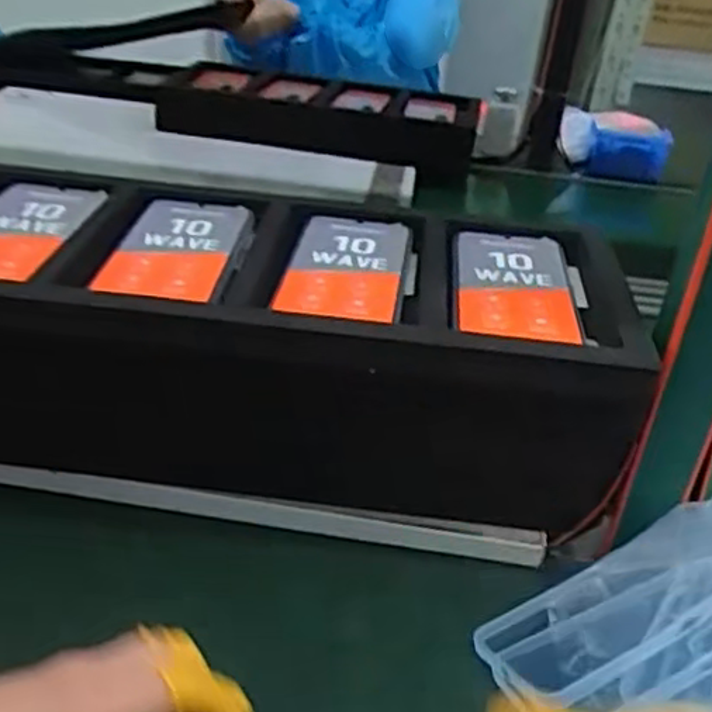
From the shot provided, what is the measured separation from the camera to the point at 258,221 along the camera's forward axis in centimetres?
65.1

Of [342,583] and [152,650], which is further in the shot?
[342,583]

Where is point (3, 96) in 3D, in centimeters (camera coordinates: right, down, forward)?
(-57.0, -41.8, 145.0)

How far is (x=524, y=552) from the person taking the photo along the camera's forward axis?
592 millimetres

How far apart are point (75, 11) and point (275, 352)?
1863 millimetres

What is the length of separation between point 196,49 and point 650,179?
0.830 meters

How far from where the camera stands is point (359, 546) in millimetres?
595

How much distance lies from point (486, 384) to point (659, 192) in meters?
0.989

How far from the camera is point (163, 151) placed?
1337 millimetres

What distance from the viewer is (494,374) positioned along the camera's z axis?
496 millimetres

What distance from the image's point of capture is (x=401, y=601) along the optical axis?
0.542m

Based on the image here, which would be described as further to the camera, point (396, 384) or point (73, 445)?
point (73, 445)

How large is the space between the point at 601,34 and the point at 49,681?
215.3cm

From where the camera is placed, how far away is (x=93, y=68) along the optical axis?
160.6cm

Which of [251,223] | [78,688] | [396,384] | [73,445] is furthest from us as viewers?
[251,223]

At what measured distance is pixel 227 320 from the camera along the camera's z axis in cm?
49.5

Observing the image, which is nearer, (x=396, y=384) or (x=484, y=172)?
(x=396, y=384)

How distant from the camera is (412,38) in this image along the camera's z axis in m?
1.659

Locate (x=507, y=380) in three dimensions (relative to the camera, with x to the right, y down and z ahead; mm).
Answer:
(86, 14, 499)

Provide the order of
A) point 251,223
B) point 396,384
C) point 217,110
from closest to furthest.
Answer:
point 396,384, point 251,223, point 217,110

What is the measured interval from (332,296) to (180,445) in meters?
0.142

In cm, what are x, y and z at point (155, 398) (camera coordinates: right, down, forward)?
(-12.5, 2.7, 54.3)

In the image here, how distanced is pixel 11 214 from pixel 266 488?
257mm
